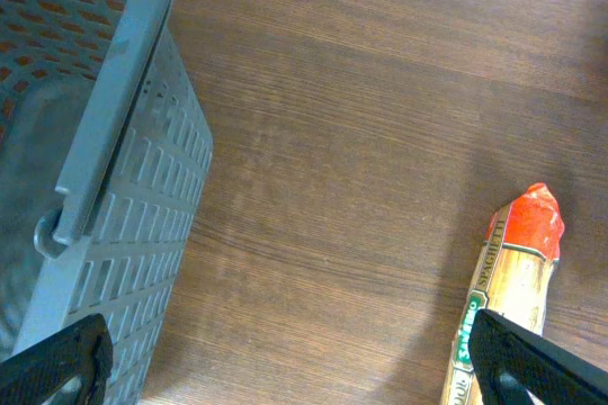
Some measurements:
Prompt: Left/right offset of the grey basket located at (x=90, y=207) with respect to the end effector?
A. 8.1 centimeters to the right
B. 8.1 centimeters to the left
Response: B

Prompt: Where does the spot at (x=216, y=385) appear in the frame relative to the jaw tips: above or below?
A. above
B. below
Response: B

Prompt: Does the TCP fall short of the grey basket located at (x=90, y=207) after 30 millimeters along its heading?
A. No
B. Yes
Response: B

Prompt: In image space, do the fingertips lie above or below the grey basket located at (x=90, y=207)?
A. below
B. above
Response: A

